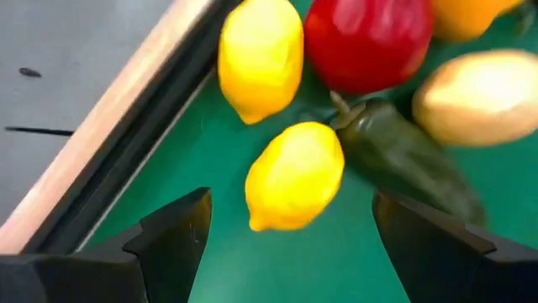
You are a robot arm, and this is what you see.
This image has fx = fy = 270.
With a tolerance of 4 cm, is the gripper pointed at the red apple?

no

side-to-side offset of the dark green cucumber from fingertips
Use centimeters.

right by 6.6 cm

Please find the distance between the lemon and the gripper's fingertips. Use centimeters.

3.0 cm

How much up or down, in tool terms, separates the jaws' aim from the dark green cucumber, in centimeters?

up by 0.1 cm

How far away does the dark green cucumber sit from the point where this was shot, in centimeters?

15.6 cm

